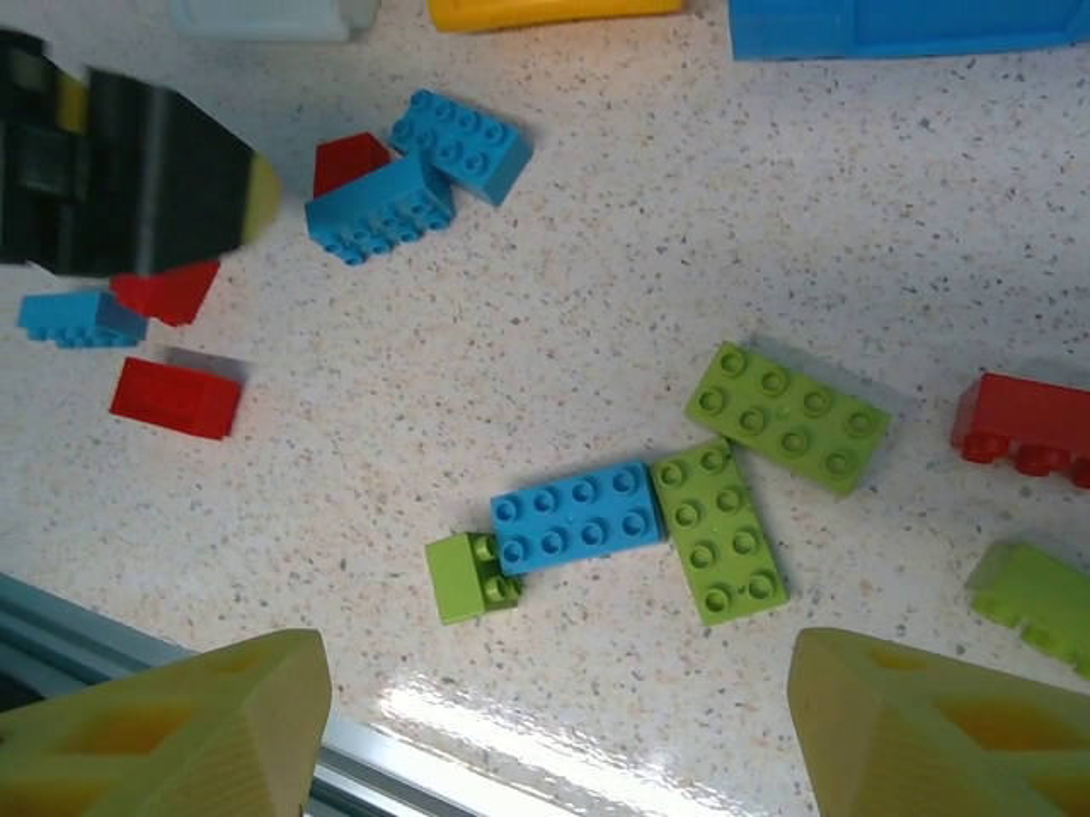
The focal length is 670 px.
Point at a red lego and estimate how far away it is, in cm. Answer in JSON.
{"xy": [176, 399], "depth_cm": 33.1}
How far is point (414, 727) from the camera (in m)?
0.280
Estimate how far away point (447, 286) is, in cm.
31.7
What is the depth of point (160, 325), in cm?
37.8
